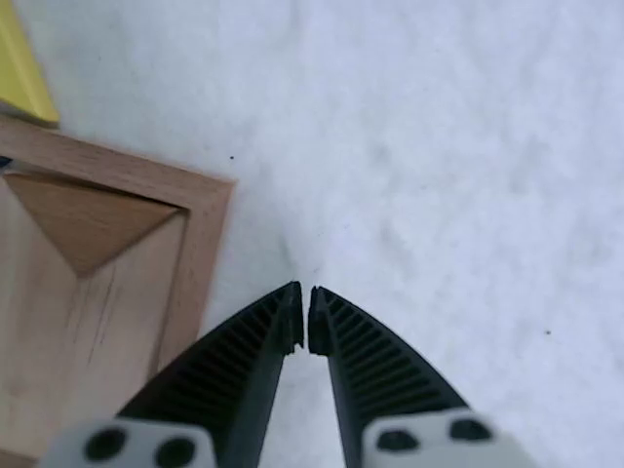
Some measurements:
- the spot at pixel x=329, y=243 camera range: 0.131 metres.
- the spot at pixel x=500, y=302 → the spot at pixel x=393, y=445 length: 0.077 metres.
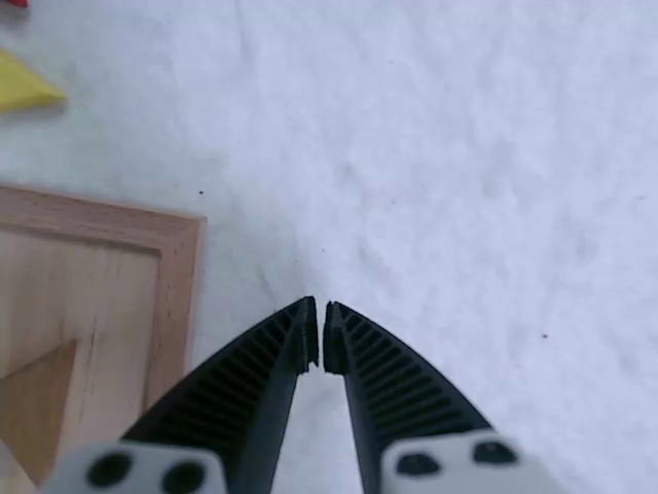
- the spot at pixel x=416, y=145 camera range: 0.127 metres.
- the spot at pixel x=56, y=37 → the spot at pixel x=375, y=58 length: 0.087 metres.
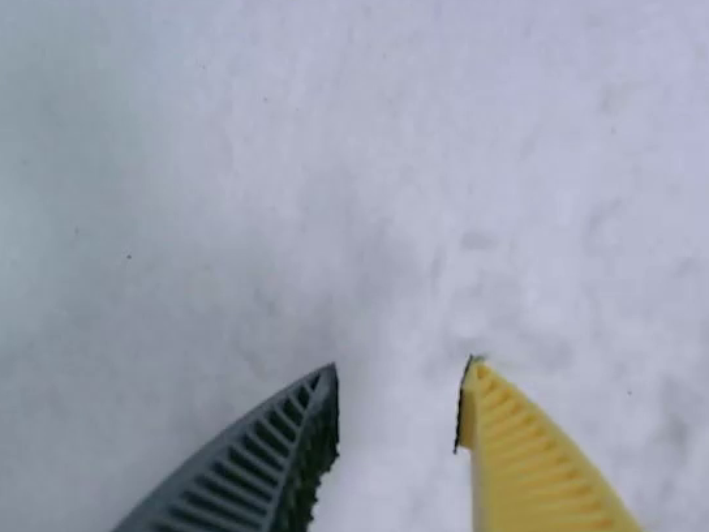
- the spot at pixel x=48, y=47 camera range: 0.183 metres.
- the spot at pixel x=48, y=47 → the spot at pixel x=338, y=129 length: 0.093 metres.
